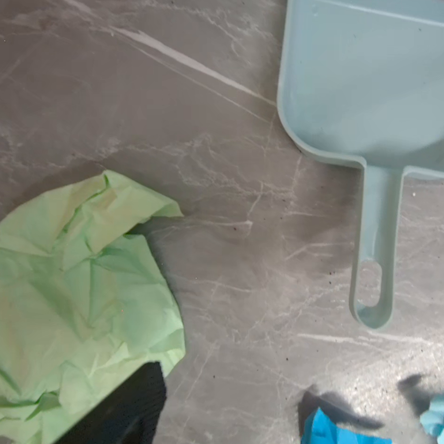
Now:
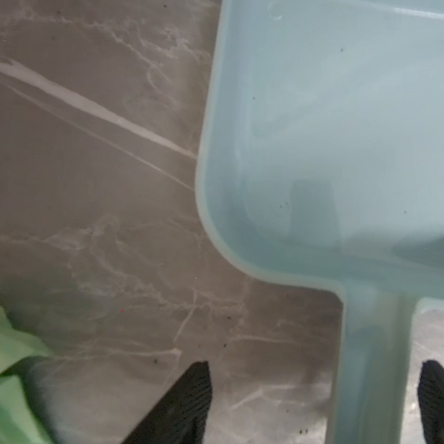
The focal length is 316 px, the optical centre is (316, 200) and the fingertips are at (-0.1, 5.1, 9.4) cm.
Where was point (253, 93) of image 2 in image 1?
[301, 60]
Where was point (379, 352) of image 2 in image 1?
[385, 198]
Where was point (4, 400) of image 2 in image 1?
[135, 251]
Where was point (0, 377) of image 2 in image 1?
[136, 231]
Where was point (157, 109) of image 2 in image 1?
[237, 66]
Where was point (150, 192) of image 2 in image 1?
[232, 119]
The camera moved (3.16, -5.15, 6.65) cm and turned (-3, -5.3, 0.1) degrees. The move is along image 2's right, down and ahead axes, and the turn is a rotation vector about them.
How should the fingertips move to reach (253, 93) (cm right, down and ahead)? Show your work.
Same point in image 1: (301, 60)
Lens distortion: small
Corrected for the turn = (301, 60) rotated by (3, 5.3, -0.1) degrees = (330, 40)
Shift in x = 330 - 253 = 77 px
Pixels from centre = 330 - 316 = 14 px
Depth = (focal length · move right - pixels from centre · move ahead) / shift = (316 · 3.16 - 14 · 6.65) / 77 = (998.56 - 93.1) / 77 = 905.46 / 77 = 11.8 cm
Right of the camera ≈ -2.3 cm
Down from the camera ≈ -3.7 cm
From the fingertips = (right, down, depth) - fingertips = (-2.3, -3.7, 11.8) - (-0.1, 5.1, 9.4) = (-2.2, -8.8, 2.4) cm
Would closing now pinch that exact spot? no
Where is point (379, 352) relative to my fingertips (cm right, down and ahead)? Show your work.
Same point in image 1: (385, 198)
Lens distortion: small
Corrected for the turn = (385, 198) rotated by (3, 5.3, -0.1) degrees = (416, 181)
Shift in y = 181 - 352 = -171 px
Pixels from centre = 181 - 200 = -19 px
Depth = (focal length · move down - pixels from centre · move ahead) / shift = (316 · (-5.15) - (-19) · 6.65) / (-171) = (-1627.4 - (-126.35)) / (-171) = -1501.05 / (-171) = 8.8 cm
Right of the camera ≈ 1.8 cm
Down from the camera ≈ 4.0 cm
From the fingertips = (right, down, depth) - fingertips = (1.8, 4.0, 8.8) - (-0.1, 5.1, 9.4) = (1.9, -1.1, -0.6) cm
Would closing now pinch that exact spot? maybe
